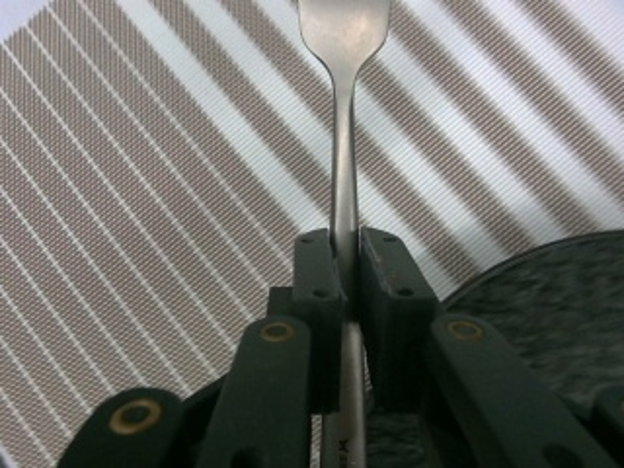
- camera depth of the spot at pixel (90, 260): 17.7 cm
- the spot at pixel (426, 55) z distance from camera: 17.4 cm
- the spot at pixel (490, 351) depth from viewpoint: 6.4 cm
